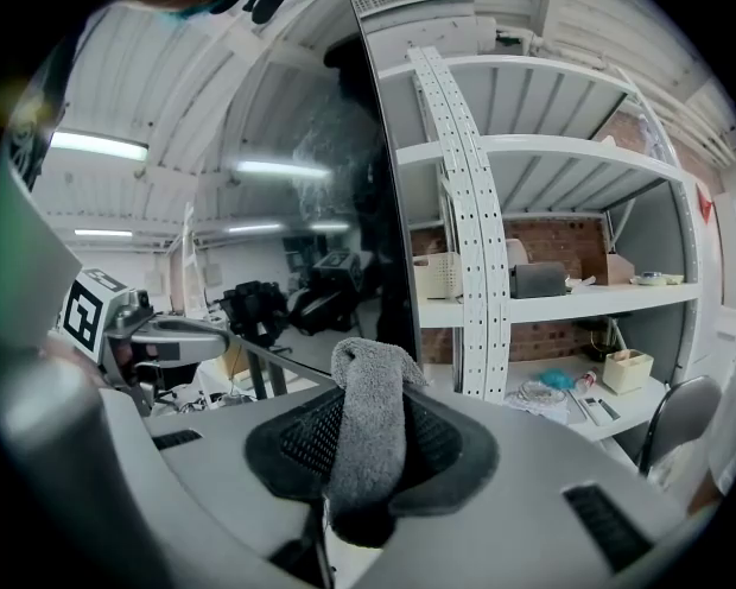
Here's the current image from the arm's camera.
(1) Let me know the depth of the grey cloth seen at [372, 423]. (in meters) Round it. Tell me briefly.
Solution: The grey cloth seen at [372, 423] sits 0.06 meters from the camera.
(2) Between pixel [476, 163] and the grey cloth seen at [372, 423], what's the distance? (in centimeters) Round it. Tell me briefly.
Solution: The real-world distance between pixel [476, 163] and the grey cloth seen at [372, 423] is approximately 57 centimeters.
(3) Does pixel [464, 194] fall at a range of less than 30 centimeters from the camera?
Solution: nope
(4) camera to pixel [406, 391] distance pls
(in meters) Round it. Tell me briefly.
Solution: Pixel [406, 391] is at a depth of 0.08 meters.
